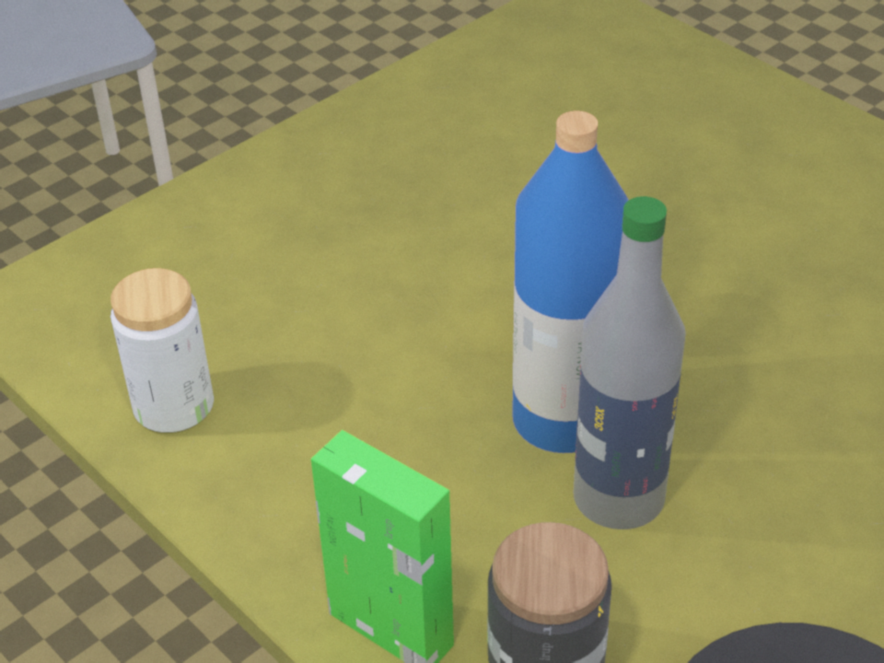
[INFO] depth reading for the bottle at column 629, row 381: 43.1 in
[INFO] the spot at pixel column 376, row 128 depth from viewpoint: 63.9 in
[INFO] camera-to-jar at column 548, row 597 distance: 40.4 in
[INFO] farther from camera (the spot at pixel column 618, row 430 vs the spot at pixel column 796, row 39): The spot at pixel column 796, row 39
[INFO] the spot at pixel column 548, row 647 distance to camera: 40.9 in
